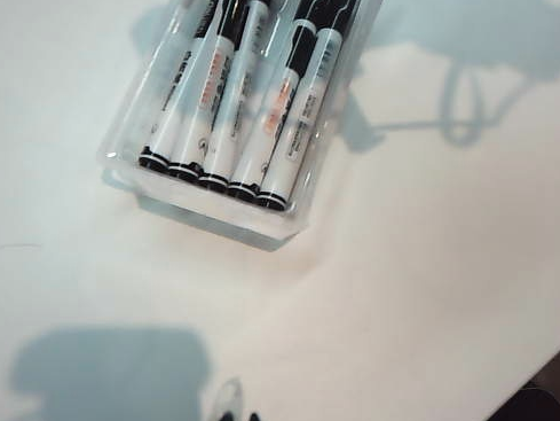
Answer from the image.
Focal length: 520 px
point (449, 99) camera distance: 305mm
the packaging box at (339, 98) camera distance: 298mm
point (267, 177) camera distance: 261mm
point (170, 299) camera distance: 254mm
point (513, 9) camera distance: 330mm
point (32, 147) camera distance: 273mm
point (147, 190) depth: 253mm
